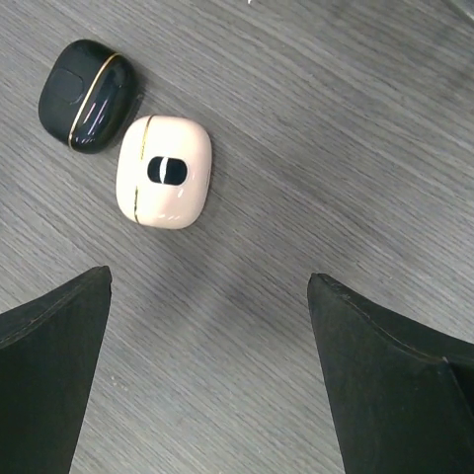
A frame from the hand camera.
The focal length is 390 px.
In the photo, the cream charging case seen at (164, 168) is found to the left of the gripper.
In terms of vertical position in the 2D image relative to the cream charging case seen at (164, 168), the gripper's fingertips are further down.
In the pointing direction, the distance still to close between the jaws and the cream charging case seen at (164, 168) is 5.4cm.
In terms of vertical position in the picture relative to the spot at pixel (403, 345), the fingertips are further up.
